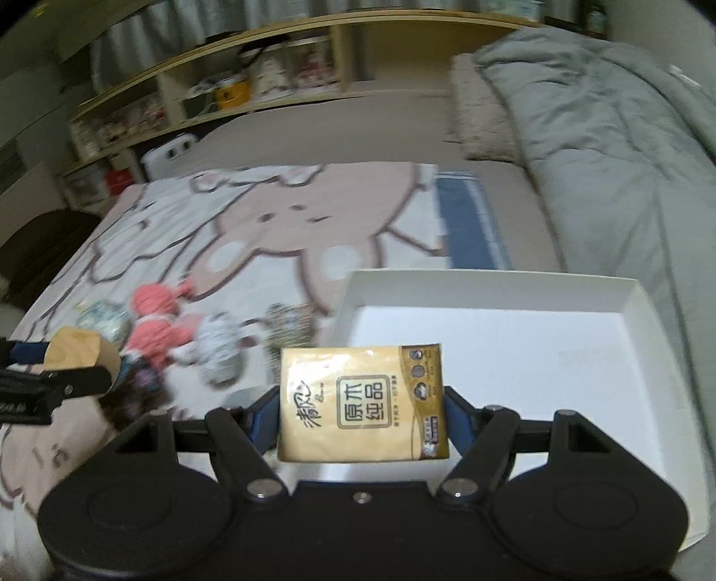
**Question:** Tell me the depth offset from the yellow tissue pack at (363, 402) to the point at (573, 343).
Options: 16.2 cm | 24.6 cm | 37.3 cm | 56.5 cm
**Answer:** 16.2 cm

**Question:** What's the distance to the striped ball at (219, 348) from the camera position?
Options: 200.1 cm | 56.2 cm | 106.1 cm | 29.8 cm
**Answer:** 29.8 cm

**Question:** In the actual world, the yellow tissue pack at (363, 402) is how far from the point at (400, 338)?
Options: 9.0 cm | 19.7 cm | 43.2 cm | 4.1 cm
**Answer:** 19.7 cm

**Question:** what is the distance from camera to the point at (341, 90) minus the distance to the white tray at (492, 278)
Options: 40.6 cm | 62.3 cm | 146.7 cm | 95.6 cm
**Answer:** 62.3 cm

